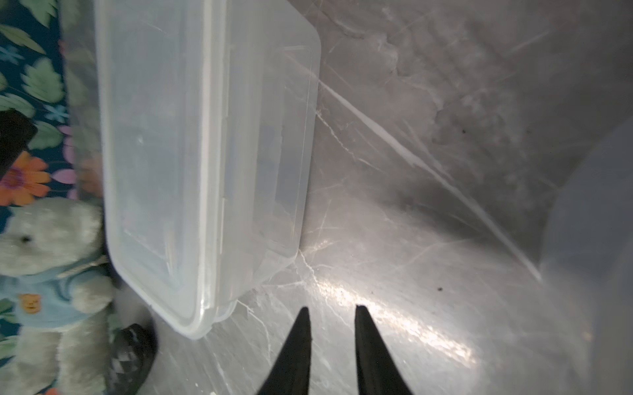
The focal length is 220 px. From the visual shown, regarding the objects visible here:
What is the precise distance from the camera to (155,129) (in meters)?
0.113

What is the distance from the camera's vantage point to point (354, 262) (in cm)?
14.9

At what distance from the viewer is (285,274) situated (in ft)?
0.596

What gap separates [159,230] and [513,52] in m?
0.195

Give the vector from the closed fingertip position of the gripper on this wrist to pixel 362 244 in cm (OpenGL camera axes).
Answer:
(2.5, 1.9, -5.0)

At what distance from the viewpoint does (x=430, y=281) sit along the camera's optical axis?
12.7cm

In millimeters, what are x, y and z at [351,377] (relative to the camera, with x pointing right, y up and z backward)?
(20, -123, -158)

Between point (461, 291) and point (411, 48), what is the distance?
127 millimetres

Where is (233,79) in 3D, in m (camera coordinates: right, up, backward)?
(-0.039, 0.045, -0.094)

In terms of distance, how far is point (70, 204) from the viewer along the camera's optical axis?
14.50 inches

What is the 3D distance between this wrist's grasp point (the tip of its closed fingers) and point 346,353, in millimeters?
87

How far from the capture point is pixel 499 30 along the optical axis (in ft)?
0.337

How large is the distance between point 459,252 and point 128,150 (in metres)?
0.197

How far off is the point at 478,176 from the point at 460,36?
66mm

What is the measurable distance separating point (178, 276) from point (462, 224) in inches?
5.92

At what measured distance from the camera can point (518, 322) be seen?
0.356ft

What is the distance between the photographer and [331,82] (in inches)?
5.75

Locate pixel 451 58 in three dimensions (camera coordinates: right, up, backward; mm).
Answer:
(65, 64, -113)

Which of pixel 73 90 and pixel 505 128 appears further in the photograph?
pixel 73 90

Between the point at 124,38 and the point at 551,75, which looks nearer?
the point at 551,75

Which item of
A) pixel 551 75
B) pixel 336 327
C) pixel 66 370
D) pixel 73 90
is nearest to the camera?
pixel 551 75

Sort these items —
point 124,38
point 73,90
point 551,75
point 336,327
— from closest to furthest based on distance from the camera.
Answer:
point 551,75 < point 124,38 < point 336,327 < point 73,90

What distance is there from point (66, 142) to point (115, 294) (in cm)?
34.3

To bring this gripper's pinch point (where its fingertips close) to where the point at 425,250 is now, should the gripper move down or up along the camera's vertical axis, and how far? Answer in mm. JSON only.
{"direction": "up", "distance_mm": 20}

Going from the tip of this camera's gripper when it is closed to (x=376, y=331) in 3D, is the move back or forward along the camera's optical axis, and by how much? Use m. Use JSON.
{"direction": "back", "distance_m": 0.018}

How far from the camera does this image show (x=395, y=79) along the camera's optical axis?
127 mm

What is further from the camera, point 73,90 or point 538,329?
point 73,90
